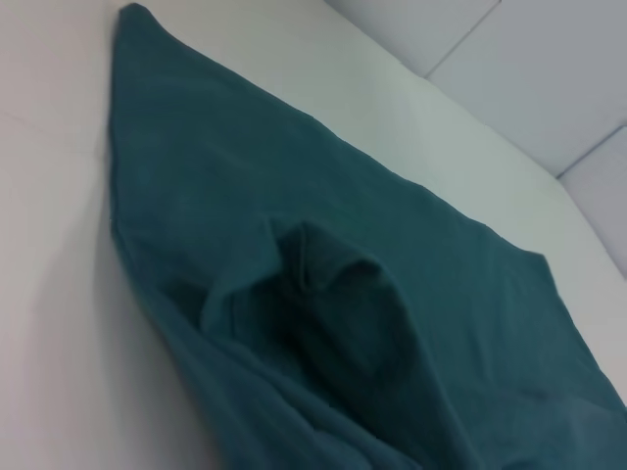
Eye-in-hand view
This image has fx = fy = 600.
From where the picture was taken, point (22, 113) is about 29.2 centimetres away.
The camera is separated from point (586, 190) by 110.1 centimetres.
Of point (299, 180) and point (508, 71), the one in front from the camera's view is point (299, 180).
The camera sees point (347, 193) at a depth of 47.8 centimetres.
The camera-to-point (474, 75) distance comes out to 96.3 centimetres.
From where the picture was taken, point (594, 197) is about 108.4 centimetres away.
